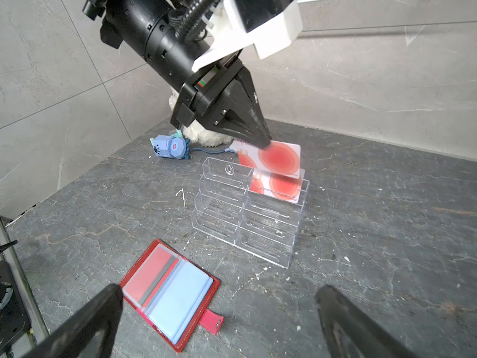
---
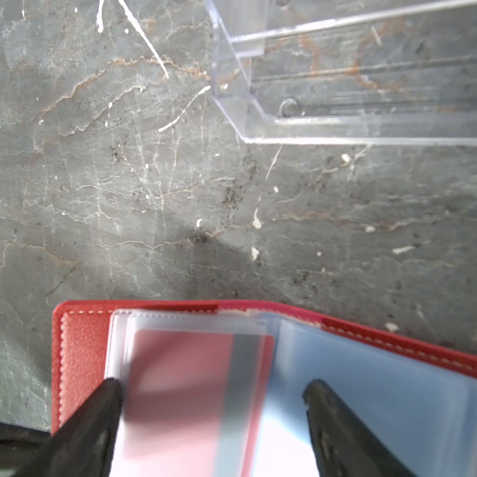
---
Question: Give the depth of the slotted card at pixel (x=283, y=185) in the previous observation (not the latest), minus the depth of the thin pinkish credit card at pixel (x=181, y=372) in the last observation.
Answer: 260 mm

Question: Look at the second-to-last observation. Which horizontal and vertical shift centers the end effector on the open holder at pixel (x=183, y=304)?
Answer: left: 57 mm, down: 217 mm

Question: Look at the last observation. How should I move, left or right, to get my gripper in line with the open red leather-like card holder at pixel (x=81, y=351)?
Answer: left

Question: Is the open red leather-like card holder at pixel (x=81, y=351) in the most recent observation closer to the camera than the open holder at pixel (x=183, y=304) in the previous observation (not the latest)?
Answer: yes

